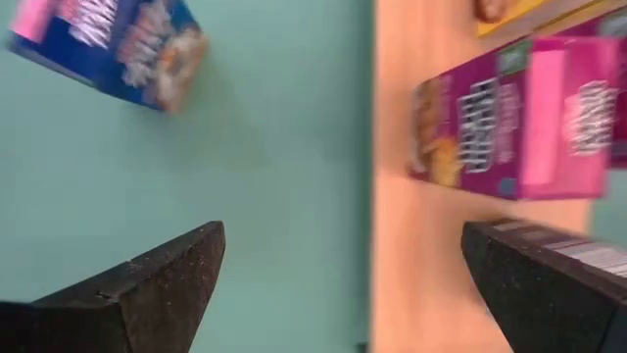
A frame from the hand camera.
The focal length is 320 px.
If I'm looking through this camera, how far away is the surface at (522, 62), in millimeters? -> 137 mm
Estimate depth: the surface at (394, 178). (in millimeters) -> 256 mm
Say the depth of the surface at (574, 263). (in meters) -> 0.074 m
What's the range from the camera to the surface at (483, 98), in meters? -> 0.163 m
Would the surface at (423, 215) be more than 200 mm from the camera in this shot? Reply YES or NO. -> YES
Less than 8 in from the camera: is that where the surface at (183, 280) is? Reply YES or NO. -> YES
